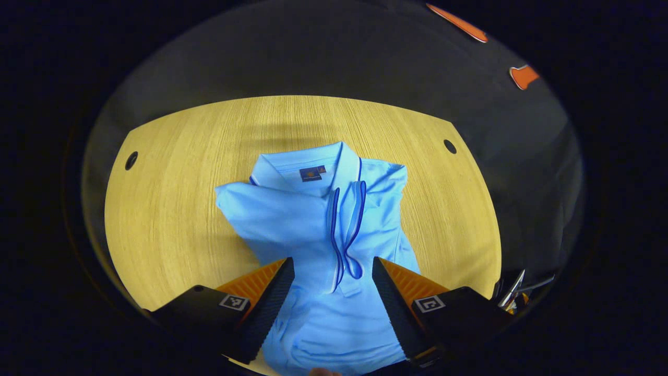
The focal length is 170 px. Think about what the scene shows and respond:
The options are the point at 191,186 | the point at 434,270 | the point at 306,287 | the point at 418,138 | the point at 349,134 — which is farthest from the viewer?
the point at 418,138

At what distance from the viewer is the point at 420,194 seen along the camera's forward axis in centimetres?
28.8

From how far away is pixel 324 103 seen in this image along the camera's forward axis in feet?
1.120

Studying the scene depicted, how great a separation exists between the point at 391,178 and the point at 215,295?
0.267m

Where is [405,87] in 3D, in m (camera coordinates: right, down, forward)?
(0.179, -0.292, 0.308)

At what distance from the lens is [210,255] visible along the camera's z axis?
17.2cm

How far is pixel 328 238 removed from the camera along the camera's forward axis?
0.212 metres

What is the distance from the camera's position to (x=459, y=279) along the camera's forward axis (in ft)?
0.745

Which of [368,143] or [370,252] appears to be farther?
[368,143]

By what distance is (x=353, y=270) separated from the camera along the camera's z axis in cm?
19.8

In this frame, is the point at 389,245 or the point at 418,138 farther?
the point at 418,138

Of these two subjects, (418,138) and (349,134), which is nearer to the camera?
(349,134)

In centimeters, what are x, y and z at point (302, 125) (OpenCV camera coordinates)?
(-6.1, -14.7, 30.1)

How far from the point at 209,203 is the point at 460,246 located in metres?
0.473

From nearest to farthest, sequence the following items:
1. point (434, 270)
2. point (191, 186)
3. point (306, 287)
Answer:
point (306, 287), point (191, 186), point (434, 270)

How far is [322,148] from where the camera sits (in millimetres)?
276

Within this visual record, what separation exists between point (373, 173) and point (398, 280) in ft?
0.666

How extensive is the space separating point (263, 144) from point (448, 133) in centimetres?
53.8

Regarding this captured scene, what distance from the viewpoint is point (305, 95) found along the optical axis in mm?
339

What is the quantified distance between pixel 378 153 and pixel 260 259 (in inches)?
11.36

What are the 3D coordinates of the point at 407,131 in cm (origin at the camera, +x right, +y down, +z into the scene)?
(18.6, -17.0, 36.4)

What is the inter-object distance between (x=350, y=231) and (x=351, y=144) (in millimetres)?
182

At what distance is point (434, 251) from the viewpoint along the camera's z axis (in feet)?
0.800
